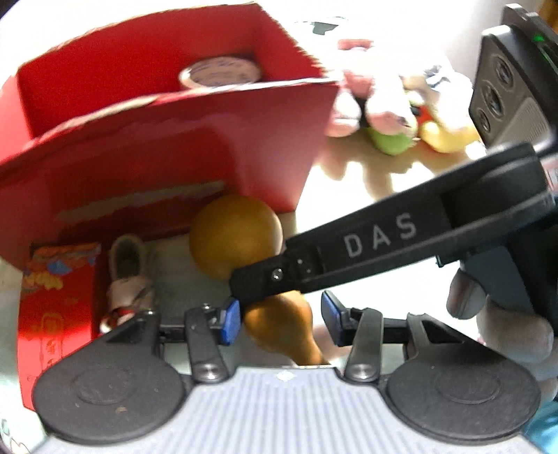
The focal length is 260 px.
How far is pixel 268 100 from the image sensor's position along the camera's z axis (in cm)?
11.5

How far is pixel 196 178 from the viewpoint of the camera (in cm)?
14.8

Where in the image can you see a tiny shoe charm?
(127, 265)

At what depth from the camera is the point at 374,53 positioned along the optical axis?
0.219 meters

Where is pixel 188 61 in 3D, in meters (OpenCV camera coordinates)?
(-0.110, -0.190, 0.228)

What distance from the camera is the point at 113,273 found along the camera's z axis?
0.443 ft

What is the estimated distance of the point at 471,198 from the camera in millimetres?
53

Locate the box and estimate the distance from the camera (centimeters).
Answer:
(174, 157), 12.6 centimeters

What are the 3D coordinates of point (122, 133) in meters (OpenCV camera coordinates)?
(-0.078, -0.046, 0.098)

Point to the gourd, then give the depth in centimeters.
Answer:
(235, 238), 13.5 centimeters

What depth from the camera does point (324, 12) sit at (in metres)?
0.514

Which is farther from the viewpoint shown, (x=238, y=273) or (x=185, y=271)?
(x=185, y=271)

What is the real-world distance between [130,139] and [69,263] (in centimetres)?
10.7

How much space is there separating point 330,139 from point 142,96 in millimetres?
229

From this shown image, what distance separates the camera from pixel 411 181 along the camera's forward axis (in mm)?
273

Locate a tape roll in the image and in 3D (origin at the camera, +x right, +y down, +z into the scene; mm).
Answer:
(220, 72), at (-78, -186, 254)

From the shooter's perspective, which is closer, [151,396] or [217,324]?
[151,396]

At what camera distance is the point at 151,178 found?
5.20 inches

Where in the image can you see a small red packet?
[59,279]

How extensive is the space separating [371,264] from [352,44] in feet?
0.864

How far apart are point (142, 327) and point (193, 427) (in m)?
0.054

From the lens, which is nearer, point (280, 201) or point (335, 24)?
point (280, 201)
